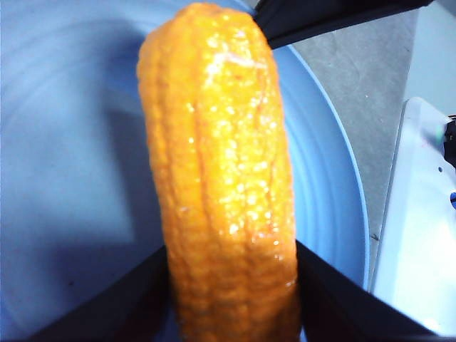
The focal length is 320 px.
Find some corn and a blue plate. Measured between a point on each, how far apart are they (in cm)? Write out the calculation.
Corn: at (221, 185), depth: about 9.4 cm
Blue plate: at (65, 179), depth: about 15.1 cm
Difference across the image: about 7.4 cm
Depth difference = 15.1 - 9.4 = 5.7 cm
Straight-line distance = sqrt(difference across the image^2 + depth difference^2) = sqrt(7.4^2 + 5.7^2) = 9.3 cm
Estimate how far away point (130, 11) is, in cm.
16.3
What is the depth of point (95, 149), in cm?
16.0
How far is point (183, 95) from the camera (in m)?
0.10
